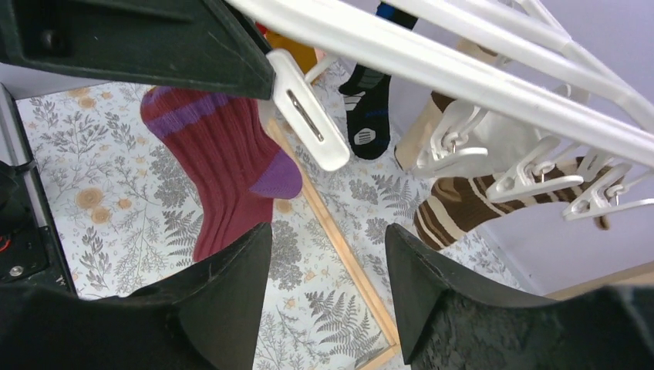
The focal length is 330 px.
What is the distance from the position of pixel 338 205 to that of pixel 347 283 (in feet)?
0.516

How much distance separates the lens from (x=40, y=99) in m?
0.633

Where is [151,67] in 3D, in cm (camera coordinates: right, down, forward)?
(-6.5, -4.4, 12.0)

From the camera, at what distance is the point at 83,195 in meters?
0.562

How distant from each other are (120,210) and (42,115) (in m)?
0.259

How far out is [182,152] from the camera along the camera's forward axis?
183mm

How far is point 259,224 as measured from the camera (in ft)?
0.444

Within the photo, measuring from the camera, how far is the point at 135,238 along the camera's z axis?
54.6 cm

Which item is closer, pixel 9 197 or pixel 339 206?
pixel 9 197

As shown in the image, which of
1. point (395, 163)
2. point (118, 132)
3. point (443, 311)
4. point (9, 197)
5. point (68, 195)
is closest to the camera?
point (443, 311)

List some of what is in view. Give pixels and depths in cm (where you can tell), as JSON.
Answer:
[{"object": "black sock", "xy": [369, 116]}, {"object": "brown-striped sock", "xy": [463, 209]}, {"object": "maroon sock", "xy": [224, 170]}, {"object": "empty white clip", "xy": [308, 116], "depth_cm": 13.3}]

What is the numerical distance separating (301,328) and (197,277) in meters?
0.497

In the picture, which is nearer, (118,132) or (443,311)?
(443,311)

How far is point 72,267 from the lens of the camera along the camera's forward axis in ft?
1.647

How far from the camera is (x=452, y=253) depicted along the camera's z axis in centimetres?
68.1

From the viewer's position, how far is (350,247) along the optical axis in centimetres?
63.3

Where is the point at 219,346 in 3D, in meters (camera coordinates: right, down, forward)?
(-0.027, 0.038, 0.081)

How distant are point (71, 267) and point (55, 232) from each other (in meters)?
0.071
